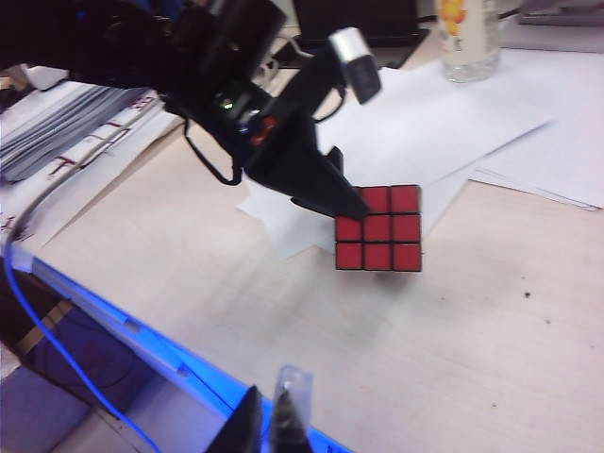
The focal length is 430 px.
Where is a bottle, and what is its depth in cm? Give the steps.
Location: (468, 28)
Edge pixels: (442, 41), (497, 39)
Size in pixels = sqrt((497 - 442)^2 + (41 - 39)^2) = 55 px
Physical size: about 6.1 cm
Depth = focal length * physical size / size in pixels = 430 * 6.1 / 55 = 47.7 cm
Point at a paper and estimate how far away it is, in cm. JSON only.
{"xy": [557, 160], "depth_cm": 38.4}
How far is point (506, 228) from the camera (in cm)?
35.1
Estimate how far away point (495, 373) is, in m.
0.276
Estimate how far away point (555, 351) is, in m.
0.274
